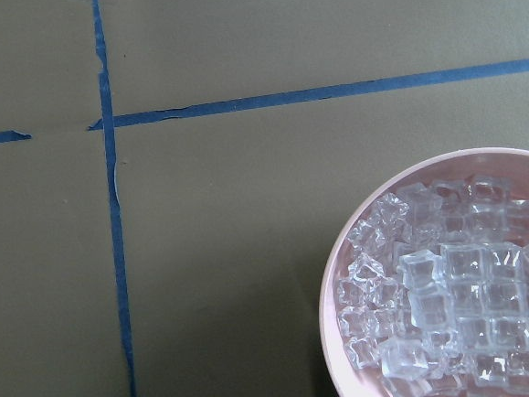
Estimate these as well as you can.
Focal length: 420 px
distance from the round pink bowl at pixel (x=493, y=161) to the ice at pixel (x=404, y=360) = 15 centimeters
gripper opening for the ice at pixel (x=404, y=360) = 3 centimeters
